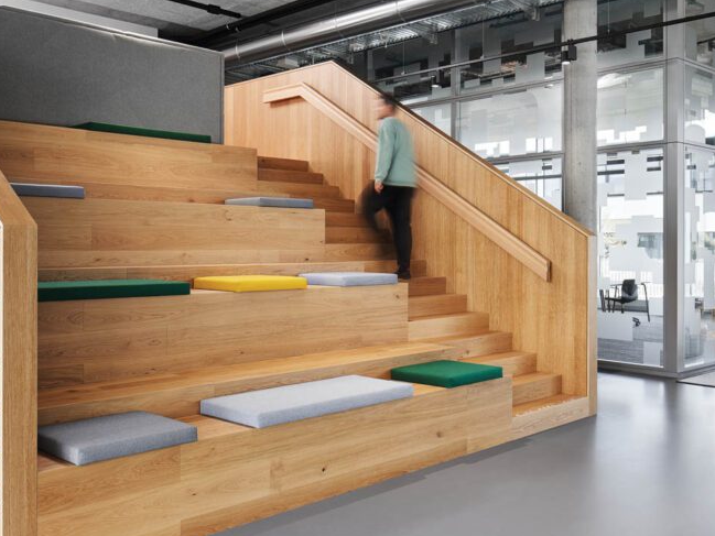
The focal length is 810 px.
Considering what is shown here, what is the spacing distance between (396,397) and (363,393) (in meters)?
0.20

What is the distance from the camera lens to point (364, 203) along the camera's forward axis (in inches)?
256

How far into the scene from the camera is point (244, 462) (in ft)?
11.4

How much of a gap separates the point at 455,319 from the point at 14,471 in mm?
3574

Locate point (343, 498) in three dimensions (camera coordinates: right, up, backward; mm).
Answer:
(-66, -1086, -3812)

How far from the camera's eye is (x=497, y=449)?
465 cm

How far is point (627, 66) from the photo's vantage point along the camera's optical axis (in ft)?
25.0

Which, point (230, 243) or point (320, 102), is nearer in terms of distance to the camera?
point (230, 243)

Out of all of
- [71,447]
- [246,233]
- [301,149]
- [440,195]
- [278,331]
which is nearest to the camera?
[71,447]

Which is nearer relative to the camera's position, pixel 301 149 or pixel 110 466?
pixel 110 466

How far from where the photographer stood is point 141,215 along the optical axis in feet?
16.0

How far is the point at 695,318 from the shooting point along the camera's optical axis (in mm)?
7564

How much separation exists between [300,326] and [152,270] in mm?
893

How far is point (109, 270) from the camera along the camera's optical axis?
14.6 ft

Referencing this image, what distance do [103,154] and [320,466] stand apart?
114 inches

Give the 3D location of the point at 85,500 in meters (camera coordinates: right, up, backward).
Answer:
(-0.99, -0.84, -2.97)

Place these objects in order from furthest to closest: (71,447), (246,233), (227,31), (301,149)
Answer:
(227,31) > (301,149) > (246,233) > (71,447)

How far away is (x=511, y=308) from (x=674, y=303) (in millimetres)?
2236

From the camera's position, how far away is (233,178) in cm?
625

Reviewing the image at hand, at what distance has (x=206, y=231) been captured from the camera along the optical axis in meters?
5.19

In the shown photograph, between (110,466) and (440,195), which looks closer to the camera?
(110,466)

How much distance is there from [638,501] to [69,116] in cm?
507

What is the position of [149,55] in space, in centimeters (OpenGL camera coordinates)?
(-176, 180, -688)
